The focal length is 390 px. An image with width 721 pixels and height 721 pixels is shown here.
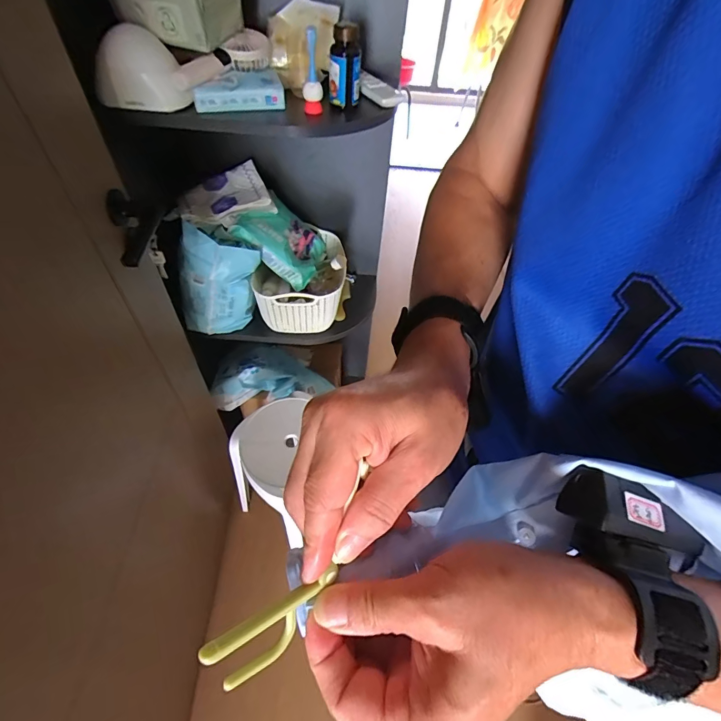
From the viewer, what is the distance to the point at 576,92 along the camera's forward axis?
206 mm

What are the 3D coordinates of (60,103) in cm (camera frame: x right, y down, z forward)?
(-43.6, -37.4, 56.7)

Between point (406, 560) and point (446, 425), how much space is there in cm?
8.0

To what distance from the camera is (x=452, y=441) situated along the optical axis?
0.694 feet

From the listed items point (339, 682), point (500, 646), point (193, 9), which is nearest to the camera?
point (500, 646)

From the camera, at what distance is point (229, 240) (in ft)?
2.975

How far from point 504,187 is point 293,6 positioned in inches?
25.33

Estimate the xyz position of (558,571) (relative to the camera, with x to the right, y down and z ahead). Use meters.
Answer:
(0.092, 0.098, 0.182)

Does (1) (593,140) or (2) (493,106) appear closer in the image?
(1) (593,140)

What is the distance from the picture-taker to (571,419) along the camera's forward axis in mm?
259

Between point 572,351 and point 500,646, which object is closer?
point 500,646

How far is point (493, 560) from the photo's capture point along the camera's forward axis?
18.1 centimetres

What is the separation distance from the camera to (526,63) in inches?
9.76

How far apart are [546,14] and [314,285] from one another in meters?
0.830

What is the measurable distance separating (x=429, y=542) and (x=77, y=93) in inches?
29.58

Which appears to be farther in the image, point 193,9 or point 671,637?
point 193,9

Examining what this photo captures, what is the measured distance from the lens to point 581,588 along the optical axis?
0.583ft

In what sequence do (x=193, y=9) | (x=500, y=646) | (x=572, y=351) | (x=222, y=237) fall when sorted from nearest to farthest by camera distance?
(x=500, y=646) → (x=572, y=351) → (x=193, y=9) → (x=222, y=237)

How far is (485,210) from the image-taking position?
0.329 metres

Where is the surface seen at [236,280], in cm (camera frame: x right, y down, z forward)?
(-28.3, -18.3, 88.9)

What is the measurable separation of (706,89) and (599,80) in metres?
0.051

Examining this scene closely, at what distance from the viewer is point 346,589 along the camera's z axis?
0.200 metres
